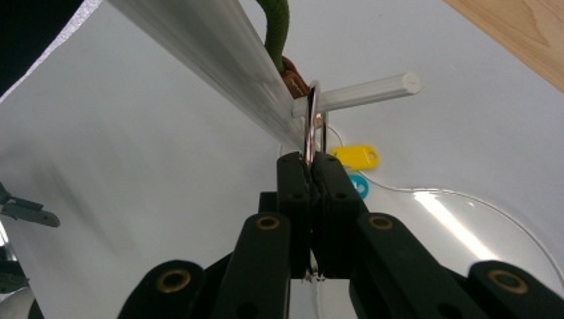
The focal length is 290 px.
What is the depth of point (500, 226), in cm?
21.2
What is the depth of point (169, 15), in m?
0.054
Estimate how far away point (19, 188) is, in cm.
34.0
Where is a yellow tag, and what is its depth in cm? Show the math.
Position in the image: (359, 157)
Edge pixels: (354, 145), (354, 169)
Apparent size = 169 − 145 = 24 px
Real size ≈ 2.0 cm
Depth = focal length × real size ÷ apparent size = 290 × 2.0 ÷ 24 = 24.2 cm
